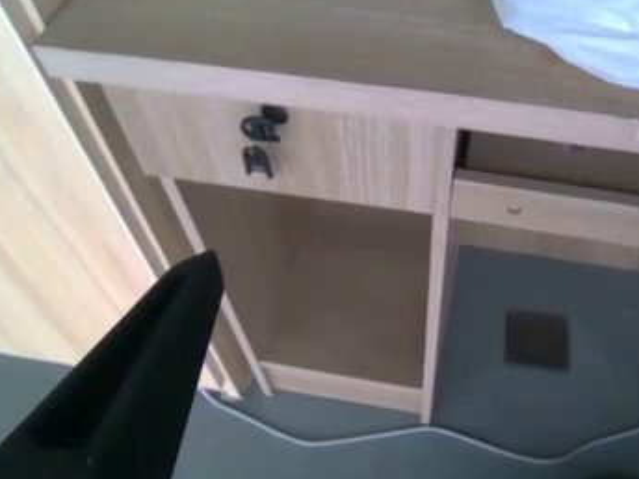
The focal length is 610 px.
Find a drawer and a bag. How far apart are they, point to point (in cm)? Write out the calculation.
Drawer: at (355, 160), depth ≈ 47.4 cm
Bag: at (636, 12), depth ≈ 34.8 cm
Gap across the image ≈ 17.9 cm
Depth gap = 47.4 − 34.8 = 12.6 cm
Distance = √(gap across the image² + depth gap²) = √(17.9² + 12.6²) = 21.9 cm
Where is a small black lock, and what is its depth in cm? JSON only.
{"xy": [257, 160], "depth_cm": 46.7}
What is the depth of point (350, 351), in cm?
89.0
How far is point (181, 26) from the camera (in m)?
0.431
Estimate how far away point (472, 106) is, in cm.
39.7
